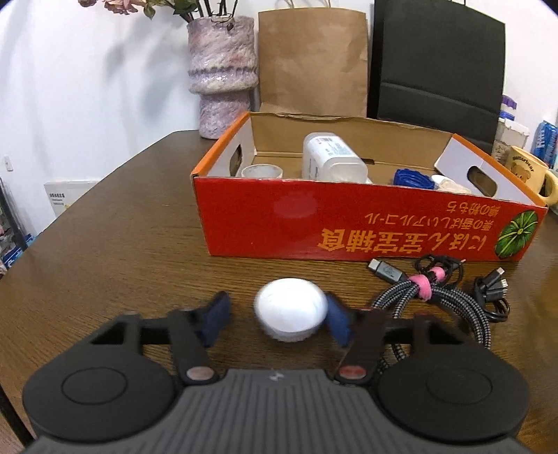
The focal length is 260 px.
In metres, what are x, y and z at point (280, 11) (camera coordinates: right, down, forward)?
(0.006, -0.413, 0.356)

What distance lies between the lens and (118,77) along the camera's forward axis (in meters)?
0.501

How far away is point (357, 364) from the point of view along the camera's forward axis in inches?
2.50

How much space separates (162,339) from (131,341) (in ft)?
0.057

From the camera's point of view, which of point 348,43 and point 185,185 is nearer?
point 185,185

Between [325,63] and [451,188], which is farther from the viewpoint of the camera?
[325,63]

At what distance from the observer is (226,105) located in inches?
16.81

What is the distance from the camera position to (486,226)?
16.7 centimetres

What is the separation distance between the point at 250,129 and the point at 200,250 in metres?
0.205

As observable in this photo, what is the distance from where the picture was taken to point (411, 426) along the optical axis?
3.7 centimetres

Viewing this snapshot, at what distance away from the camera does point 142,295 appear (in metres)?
0.171

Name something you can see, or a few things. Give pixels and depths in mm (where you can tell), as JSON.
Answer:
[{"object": "white rectangular plastic container", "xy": [331, 159], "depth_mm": 207}, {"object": "brown wood-grain table", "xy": [122, 244], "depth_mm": 217}, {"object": "small round white jar", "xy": [291, 309], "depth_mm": 133}, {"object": "pale cup", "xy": [262, 171]}]

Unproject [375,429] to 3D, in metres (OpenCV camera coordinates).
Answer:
(0.020, 0.040, 0.039)

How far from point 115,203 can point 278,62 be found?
0.371m

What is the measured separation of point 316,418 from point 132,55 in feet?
2.431

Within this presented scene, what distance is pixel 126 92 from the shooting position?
52.8 centimetres

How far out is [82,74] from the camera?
0.490 meters

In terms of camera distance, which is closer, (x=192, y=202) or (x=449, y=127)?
(x=192, y=202)
